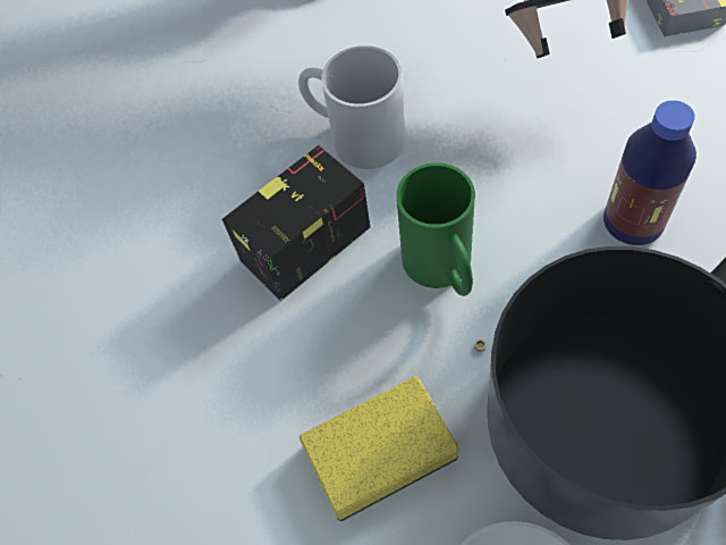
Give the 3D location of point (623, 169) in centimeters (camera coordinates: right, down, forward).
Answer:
(22.3, -8.8, 67.0)

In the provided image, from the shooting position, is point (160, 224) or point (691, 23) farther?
point (691, 23)

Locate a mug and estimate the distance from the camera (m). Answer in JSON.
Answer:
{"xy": [361, 124], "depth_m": 0.743}

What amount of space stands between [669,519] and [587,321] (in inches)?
7.89

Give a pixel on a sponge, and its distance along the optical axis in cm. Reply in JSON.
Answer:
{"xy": [379, 447], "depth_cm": 63.0}

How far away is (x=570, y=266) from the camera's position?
2.014 ft

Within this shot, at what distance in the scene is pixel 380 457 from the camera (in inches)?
24.66

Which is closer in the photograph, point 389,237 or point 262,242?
point 262,242

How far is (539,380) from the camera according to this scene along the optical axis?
67.2cm

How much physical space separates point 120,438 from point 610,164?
53.2cm

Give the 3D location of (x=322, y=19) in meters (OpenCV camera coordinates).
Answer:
(-0.047, -0.295, 0.915)

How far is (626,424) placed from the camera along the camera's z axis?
0.648m

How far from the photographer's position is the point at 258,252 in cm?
67.6

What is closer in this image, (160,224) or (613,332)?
(613,332)

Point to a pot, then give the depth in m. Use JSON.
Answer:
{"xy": [613, 391], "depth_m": 0.662}

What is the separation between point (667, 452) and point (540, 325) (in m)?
0.144

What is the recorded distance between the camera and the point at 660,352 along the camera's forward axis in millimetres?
675

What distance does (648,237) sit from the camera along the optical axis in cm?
72.2

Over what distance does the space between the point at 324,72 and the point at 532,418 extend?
37.0 cm

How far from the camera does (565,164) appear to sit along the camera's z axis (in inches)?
30.91

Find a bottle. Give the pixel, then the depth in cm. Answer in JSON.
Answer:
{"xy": [651, 175], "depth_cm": 64.3}
